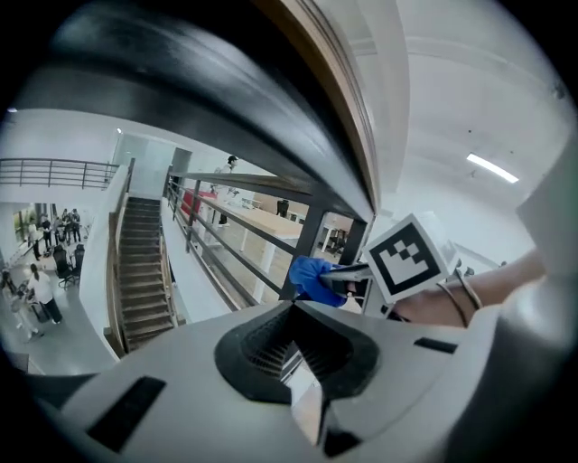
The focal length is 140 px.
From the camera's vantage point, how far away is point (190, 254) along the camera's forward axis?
53.70 inches

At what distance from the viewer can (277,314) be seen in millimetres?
115

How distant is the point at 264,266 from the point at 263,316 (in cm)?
88.5

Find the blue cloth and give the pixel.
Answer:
(315, 278)

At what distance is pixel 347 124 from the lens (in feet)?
0.473

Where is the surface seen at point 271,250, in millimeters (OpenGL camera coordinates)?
(-143, -128, -954)

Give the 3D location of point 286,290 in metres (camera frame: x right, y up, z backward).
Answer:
(-0.019, -0.228, -0.505)

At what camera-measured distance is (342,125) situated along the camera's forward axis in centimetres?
14.5

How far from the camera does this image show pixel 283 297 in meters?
0.513

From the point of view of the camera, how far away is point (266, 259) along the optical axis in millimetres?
957

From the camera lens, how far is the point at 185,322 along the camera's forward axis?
1.865 meters

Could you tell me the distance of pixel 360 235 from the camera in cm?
35.8
